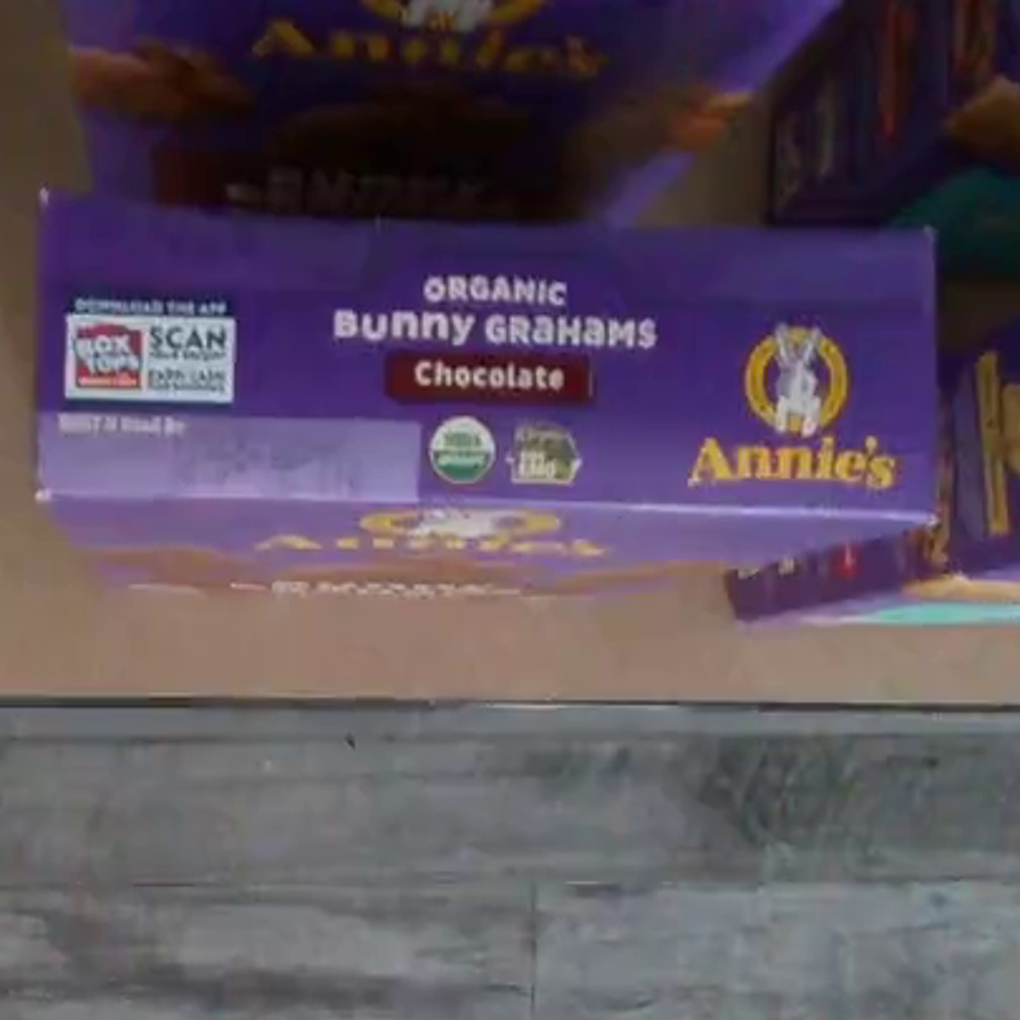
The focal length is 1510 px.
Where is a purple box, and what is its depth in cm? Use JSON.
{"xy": [288, 404], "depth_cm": 22.4}
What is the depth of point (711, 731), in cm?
50.5
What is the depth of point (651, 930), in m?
0.50
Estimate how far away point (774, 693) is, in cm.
43.7
